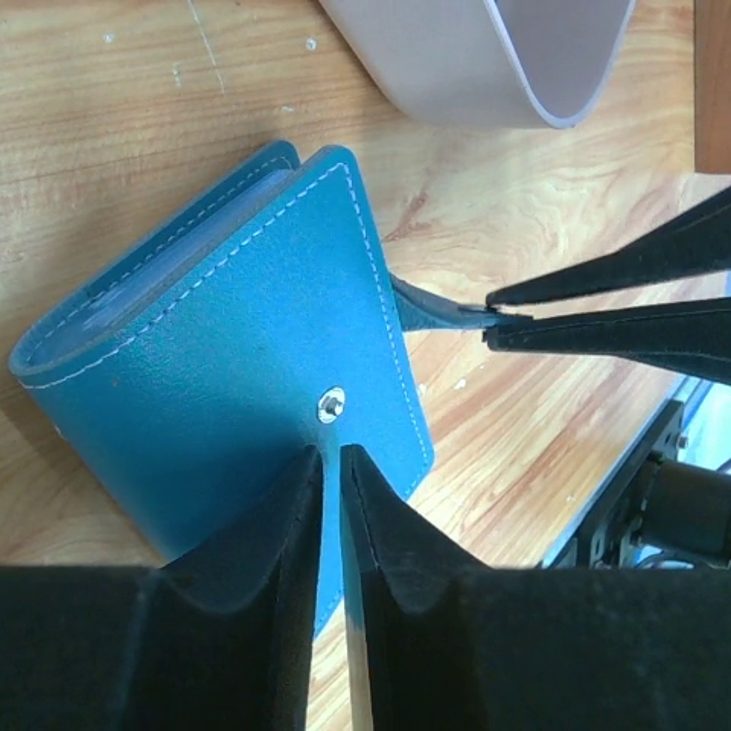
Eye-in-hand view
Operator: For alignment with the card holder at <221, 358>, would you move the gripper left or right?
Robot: left
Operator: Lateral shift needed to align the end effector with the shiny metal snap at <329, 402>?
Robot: 1 mm to the right
